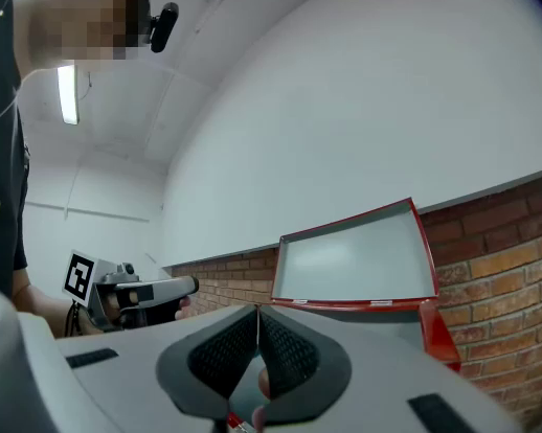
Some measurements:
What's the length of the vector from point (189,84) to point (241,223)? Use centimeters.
Estimated: 174 centimetres.
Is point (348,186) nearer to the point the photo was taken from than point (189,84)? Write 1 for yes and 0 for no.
1
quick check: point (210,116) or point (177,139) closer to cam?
Point (210,116), it seems.
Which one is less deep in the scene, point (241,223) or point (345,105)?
Point (345,105) is nearer.
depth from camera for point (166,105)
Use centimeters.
That's 146 centimetres.
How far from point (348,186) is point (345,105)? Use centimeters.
28 centimetres
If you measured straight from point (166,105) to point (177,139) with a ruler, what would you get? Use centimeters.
That's roughly 59 centimetres.
